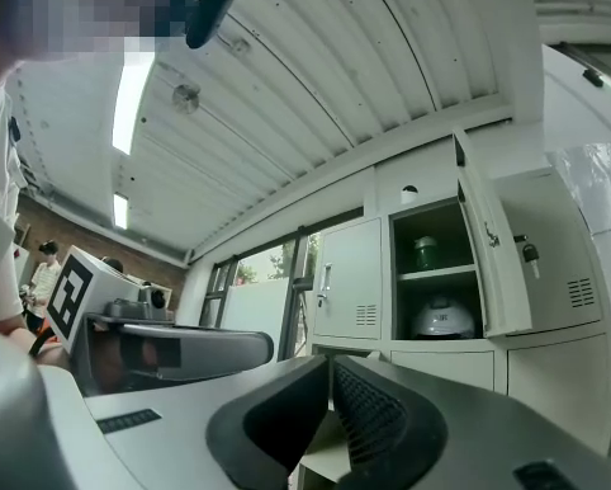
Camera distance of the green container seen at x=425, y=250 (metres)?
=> 0.572 metres
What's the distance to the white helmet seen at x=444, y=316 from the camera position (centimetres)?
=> 47.9 centimetres
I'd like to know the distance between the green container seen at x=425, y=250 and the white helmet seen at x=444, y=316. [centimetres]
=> 22.9 centimetres
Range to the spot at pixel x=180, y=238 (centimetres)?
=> 379.4 centimetres
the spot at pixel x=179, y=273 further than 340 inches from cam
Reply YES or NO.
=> NO
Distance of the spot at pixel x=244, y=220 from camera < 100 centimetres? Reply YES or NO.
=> NO
